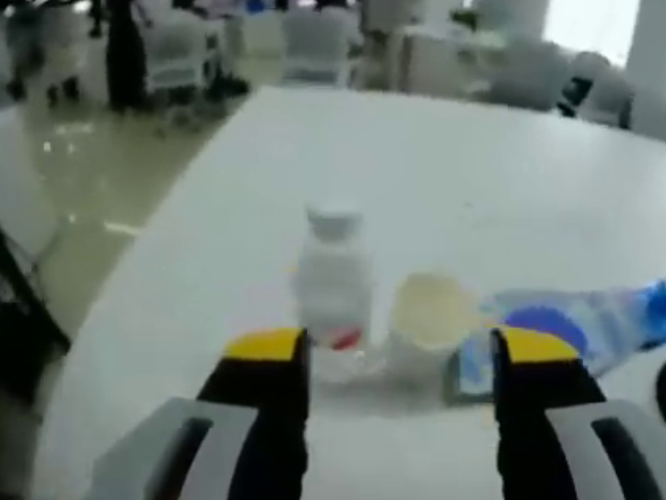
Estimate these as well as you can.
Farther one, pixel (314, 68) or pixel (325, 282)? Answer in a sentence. Pixel (314, 68) sits farther back.
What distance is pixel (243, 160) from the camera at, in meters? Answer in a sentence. The camera is 0.558 m from pixel (243, 160).
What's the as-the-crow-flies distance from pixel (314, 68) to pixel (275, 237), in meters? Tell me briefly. Around 1.955 m.
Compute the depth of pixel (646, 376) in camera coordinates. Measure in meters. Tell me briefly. Depth: 0.225 m.
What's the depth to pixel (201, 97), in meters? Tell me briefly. About 2.562 m.
